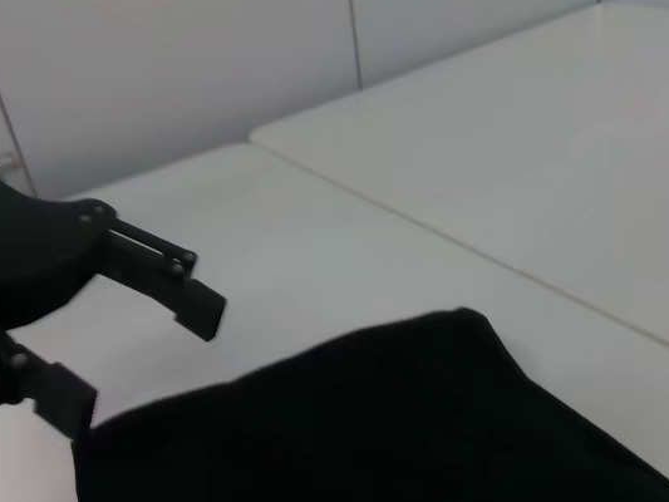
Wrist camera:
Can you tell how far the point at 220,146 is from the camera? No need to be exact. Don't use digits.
eighty-six centimetres

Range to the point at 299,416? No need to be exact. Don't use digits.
forty centimetres

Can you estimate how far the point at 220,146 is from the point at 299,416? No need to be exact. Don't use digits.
fifty-two centimetres

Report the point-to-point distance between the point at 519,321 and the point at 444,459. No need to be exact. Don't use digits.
twelve centimetres

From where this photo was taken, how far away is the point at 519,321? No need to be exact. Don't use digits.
forty-six centimetres

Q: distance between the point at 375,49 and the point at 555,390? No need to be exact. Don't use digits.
sixty centimetres

